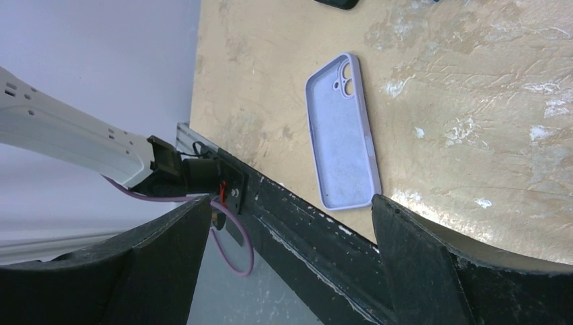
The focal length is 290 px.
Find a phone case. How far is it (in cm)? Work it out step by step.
Position in the image: (339, 126)
Endpoints: (327, 64), (353, 207)
Apparent span = sqrt((353 - 327)^2 + (207 - 64)^2) = 145 px
Actual span ≈ 15.2 cm
Depth = focal length * actual span / apparent span = 290 * 15.2 / 145 = 30.4 cm
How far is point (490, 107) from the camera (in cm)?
19.6
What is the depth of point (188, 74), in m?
0.73
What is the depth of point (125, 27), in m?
0.64
